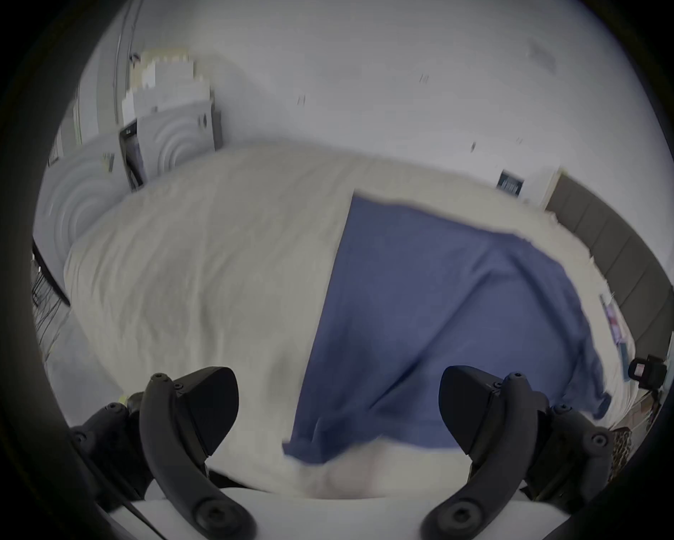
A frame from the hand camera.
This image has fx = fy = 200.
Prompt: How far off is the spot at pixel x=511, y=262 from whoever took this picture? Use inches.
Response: 13.0 in.

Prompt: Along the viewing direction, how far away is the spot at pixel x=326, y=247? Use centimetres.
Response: It's roughly 32.7 cm from the lens.

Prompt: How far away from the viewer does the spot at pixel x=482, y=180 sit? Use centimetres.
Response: Approximately 89.4 cm.

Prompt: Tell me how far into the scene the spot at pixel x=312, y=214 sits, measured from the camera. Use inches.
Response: Somewhere near 15.6 in.

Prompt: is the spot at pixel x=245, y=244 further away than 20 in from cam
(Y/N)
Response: N

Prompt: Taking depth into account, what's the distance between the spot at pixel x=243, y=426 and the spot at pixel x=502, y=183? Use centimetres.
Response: Somewhere around 143.8 cm.

